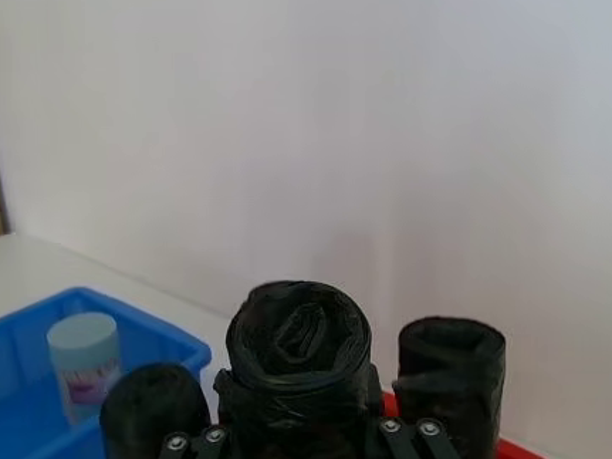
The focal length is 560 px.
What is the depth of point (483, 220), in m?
0.385
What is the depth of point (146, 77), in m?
0.554
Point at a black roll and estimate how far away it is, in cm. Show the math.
Pixel: (450, 357)
Edges: (396, 398), (499, 409)
Span in pixels = √((499 − 396)² + (409 − 398)²) = 104 px
Physical span ≈ 4.5 cm
Distance from the camera = focal length × physical span / span in pixels = 560 × 4.5 / 104 = 24.2 cm
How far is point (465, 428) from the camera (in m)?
0.241
